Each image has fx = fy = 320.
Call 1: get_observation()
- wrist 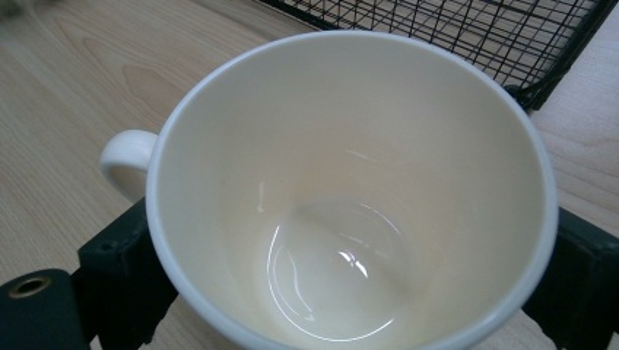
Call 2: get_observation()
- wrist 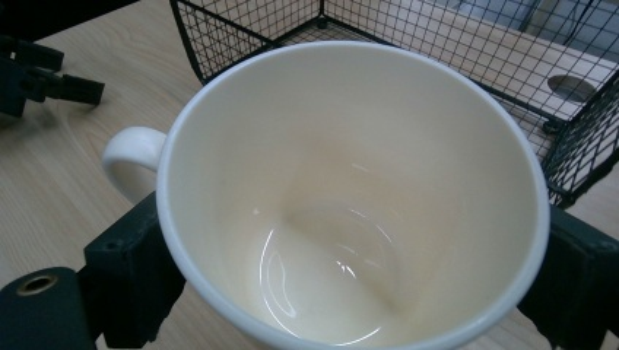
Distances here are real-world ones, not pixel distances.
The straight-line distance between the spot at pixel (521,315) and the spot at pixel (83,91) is 41.4 cm.
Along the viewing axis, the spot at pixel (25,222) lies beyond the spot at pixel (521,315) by 4.5 cm.
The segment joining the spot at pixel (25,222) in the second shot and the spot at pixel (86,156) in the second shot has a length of 7.2 cm.
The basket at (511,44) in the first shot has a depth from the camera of 20.3 cm.
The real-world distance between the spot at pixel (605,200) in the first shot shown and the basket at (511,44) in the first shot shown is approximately 11.0 cm.
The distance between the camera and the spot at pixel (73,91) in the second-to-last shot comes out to 22.2 cm.
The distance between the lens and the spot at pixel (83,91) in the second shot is 31.0 cm.
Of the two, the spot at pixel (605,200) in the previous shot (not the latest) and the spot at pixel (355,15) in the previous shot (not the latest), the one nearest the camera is the spot at pixel (605,200) in the previous shot (not the latest).
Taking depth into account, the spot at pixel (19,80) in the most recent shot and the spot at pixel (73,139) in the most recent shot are 6.3 cm apart.
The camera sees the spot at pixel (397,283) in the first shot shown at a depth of 10.9 cm.
